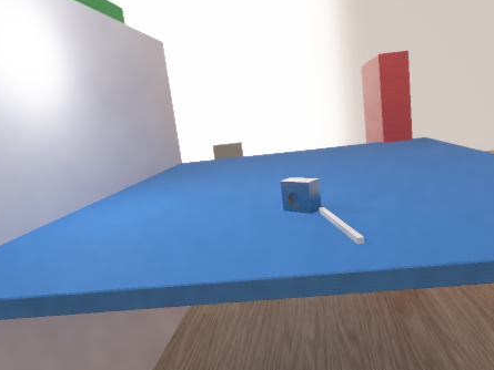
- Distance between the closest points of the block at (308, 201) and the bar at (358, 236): 1 cm
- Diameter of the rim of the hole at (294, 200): 3 cm
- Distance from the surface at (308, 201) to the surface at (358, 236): 19 cm
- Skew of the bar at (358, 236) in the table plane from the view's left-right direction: 84 degrees
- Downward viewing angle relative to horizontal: 10 degrees
